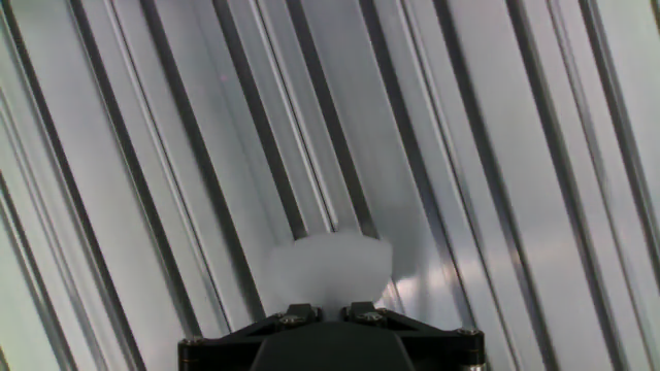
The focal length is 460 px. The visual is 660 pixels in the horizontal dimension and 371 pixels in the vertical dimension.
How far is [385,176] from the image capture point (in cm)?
27.7

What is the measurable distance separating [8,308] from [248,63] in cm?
20.9

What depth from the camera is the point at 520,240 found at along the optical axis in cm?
28.1

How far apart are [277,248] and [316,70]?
108 mm

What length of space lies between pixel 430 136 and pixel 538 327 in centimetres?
13.4

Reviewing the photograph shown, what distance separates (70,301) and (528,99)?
298 millimetres

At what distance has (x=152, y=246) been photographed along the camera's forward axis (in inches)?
11.04

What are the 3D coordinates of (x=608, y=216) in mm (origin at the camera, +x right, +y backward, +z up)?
(164, -279, -15)

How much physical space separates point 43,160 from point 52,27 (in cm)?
7.7

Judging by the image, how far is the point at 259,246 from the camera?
0.920ft

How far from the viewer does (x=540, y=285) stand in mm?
283

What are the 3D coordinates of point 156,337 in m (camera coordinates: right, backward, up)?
(-0.108, -0.285, -0.089)

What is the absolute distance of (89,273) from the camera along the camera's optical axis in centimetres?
28.2

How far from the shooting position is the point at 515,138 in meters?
0.275

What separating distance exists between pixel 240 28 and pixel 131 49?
0.212 ft

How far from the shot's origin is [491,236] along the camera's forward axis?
28.0 centimetres

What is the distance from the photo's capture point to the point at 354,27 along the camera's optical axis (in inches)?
10.57

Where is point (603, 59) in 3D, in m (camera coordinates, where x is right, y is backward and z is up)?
(0.156, -0.270, 0.077)
